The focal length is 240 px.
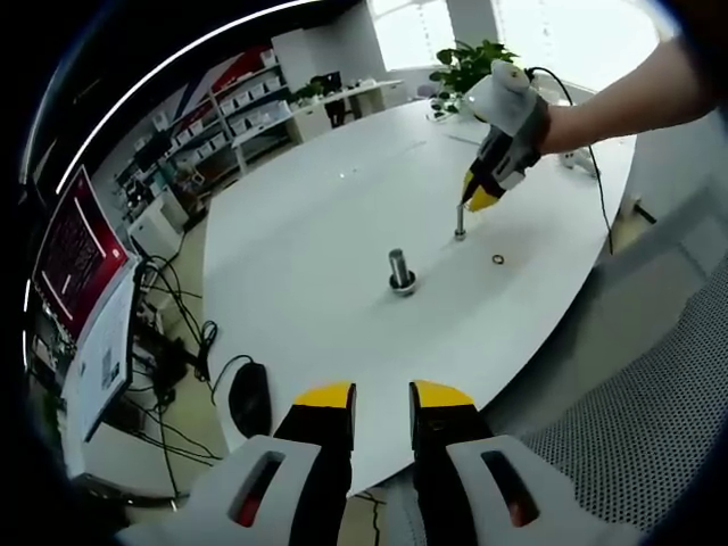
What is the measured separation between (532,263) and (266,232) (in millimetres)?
553

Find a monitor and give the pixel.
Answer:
(80, 262)

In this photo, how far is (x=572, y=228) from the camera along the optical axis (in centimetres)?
32.6

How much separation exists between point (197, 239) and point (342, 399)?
343.3 centimetres

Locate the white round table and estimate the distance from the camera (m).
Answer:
(319, 228), 0.479 m

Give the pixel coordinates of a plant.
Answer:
(466,63)

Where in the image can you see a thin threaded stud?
[460, 223]

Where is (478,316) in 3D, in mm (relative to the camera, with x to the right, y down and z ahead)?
(124, 50, 281)

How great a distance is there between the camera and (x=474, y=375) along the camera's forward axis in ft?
0.779

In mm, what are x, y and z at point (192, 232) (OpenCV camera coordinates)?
(-2726, -644, 2709)

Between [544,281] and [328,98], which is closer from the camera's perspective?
[544,281]

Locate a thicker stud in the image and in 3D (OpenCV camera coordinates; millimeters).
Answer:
[400,271], at (27, -7, 298)

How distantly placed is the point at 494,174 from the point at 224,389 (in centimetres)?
48.6

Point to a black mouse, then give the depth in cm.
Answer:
(250, 398), 24.5 cm

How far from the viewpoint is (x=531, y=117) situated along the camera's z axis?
17.0 centimetres

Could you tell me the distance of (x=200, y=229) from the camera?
105.06 inches

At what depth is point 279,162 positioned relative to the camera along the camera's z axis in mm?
906

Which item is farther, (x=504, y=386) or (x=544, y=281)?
(x=544, y=281)

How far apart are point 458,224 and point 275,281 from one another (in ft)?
1.079

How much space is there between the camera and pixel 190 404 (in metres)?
1.083

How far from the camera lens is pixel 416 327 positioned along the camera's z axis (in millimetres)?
294

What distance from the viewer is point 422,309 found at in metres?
0.307

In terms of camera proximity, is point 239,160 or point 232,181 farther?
point 232,181
